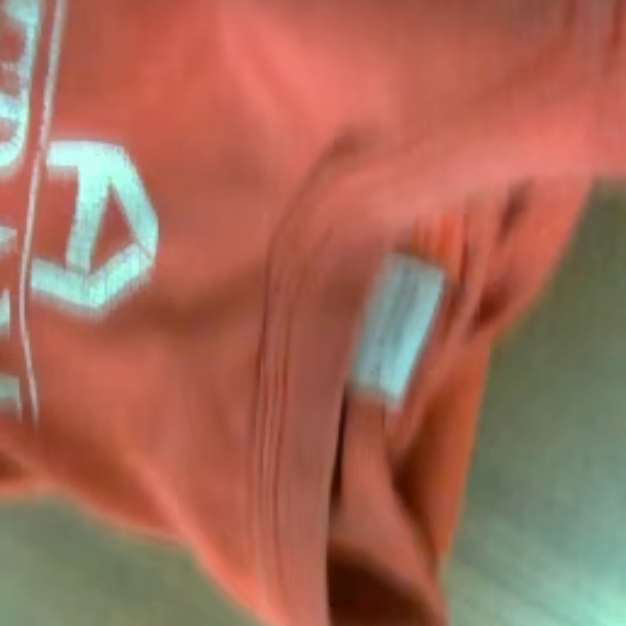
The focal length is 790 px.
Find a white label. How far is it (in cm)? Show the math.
Position in the image: (407, 295)
Edge pixels: (374, 392), (418, 258)
Size in pixels = √((418 − 374)² + (392 − 258)²) = 141 px
Actual size ≈ 3.3 cm
Distance from the camera = focal length × actual size ÷ size in pixels = 790 × 3.3 ÷ 141 = 18.5 cm
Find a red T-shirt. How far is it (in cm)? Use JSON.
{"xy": [147, 222], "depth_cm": 18.6}
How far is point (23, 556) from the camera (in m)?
0.27
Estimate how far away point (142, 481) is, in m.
0.21
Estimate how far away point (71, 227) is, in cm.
19.0
